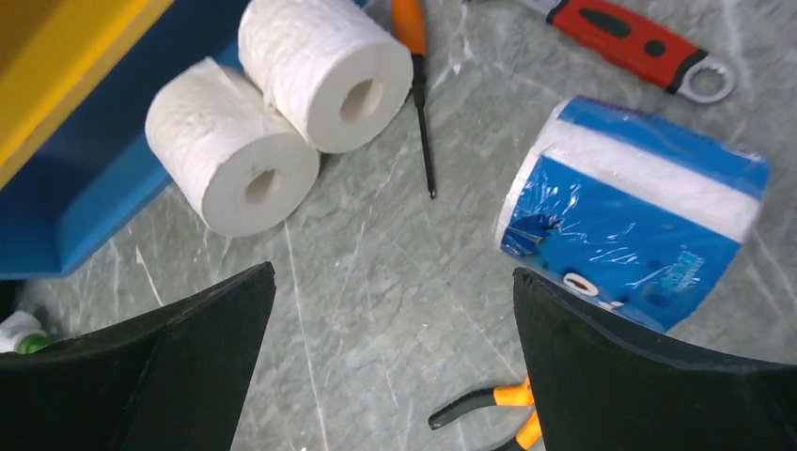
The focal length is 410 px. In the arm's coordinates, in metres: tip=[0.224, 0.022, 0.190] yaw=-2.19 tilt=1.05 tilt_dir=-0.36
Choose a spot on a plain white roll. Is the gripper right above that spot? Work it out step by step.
Plain white roll: pixel (239, 160)
Going straight down, the gripper lands at: (499, 273)
Error right in the image ≈ -0.169 m
Error up in the image ≈ 0.084 m
Image right, in the arm's axes = (cos(yaw), sin(yaw)) = (cos(-2.19), sin(-2.19)) = (-0.580, -0.814)
Image up, in the arm's axes = (-sin(yaw), cos(yaw)) = (0.814, -0.580)
Move = error right × image right + error up × image up = -0.169 × (-0.580, -0.814) + 0.084 × (0.814, -0.580) = (0.166, 0.089) m
Target = tip + move = (0.224, 0.022) + (0.166, 0.089) = (0.390, 0.111) m
Distance to move = √(0.166² + 0.089²) = 0.188 m
Lined up (within 0.02 m)? 0.188 ≥ 0.02, so no
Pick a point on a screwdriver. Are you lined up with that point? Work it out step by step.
Screwdriver: pixel (414, 25)
Going straight down, the gripper lands at: (499, 273)
Error right in the image ≈ -0.062 m
Error up in the image ≈ 0.209 m
Image right, in the arm's axes = (cos(yaw), sin(yaw)) = (cos(-2.19), sin(-2.19)) = (-0.580, -0.814)
Image up, in the arm's axes = (-sin(yaw), cos(yaw)) = (0.814, -0.580)
Move = error right × image right + error up × image up = -0.062 × (-0.580, -0.814) + 0.209 × (0.814, -0.580) = (0.206, -0.071) m
Target = tip + move = (0.224, 0.022) + (0.206, -0.071) = (0.430, -0.049) m
Distance to move = √(0.206² + (-0.071)²) = 0.218 m
Lined up (within 0.02 m)? 0.218 ≥ 0.02, so no
